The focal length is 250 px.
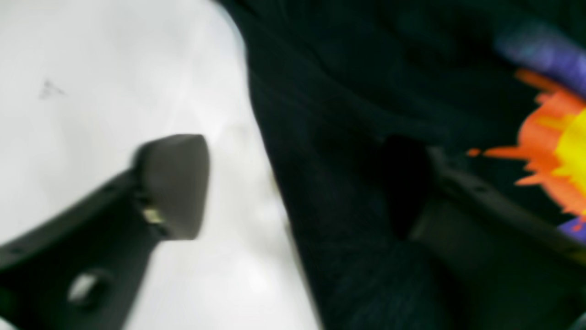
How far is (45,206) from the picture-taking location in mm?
161

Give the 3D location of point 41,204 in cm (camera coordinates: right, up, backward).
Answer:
(-16.5, -2.5, -16.1)

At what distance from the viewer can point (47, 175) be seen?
0.533 feet

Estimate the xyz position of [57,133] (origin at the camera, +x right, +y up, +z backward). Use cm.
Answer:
(-15.6, 2.1, -16.4)

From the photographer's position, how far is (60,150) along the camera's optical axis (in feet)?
0.537

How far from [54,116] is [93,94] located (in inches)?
1.14

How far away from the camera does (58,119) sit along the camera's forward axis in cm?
16.4

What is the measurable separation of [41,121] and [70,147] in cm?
2.6

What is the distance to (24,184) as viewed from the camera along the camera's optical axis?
0.162 metres

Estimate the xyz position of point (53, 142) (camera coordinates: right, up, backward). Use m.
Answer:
(-0.158, 0.015, -0.164)

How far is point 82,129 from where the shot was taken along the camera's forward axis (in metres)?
0.165

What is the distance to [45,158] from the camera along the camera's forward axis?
6.42 inches

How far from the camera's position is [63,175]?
0.534 ft

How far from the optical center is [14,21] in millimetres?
164
